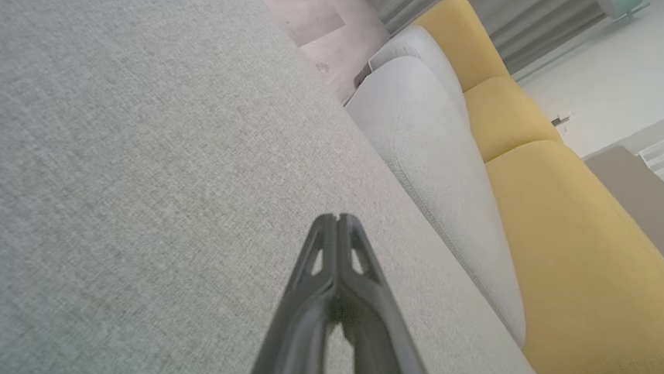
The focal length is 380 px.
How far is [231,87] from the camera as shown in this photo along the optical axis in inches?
9.71

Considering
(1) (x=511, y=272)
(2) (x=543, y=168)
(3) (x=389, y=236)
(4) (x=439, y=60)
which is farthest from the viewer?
(4) (x=439, y=60)

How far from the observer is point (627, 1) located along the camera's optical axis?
8.466ft

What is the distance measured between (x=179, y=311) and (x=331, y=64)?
1.634 meters

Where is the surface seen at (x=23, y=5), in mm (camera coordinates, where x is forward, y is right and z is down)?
(158, -132, -78)

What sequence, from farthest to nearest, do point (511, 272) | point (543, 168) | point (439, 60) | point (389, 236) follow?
point (439, 60), point (543, 168), point (511, 272), point (389, 236)

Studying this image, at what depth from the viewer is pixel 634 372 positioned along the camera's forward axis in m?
0.686

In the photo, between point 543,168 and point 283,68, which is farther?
point 543,168

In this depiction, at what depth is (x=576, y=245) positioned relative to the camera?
98.3 cm

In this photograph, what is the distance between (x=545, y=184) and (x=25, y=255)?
4.717 feet

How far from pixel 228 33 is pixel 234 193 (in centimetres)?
14.6

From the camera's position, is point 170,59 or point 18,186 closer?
point 18,186

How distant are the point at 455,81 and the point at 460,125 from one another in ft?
3.802

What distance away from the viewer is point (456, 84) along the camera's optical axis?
2167 millimetres

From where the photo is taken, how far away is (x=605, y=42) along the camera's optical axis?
269.8 cm

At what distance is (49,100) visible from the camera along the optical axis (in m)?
0.148

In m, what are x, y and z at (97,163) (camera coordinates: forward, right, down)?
(0.151, -0.094, -0.009)

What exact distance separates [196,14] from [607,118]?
2.266 meters

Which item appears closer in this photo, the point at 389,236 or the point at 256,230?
the point at 256,230

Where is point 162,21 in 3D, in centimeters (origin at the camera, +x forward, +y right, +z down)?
(22.6, -10.2, -9.9)

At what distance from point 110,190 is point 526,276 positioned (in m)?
1.065

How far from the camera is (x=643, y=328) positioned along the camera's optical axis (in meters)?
0.714

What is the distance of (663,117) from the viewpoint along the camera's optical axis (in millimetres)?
1640
